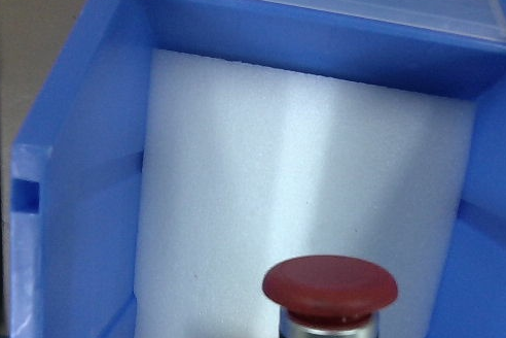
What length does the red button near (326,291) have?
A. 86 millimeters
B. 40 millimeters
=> B
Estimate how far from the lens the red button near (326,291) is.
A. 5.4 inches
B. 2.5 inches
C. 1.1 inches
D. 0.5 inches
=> A
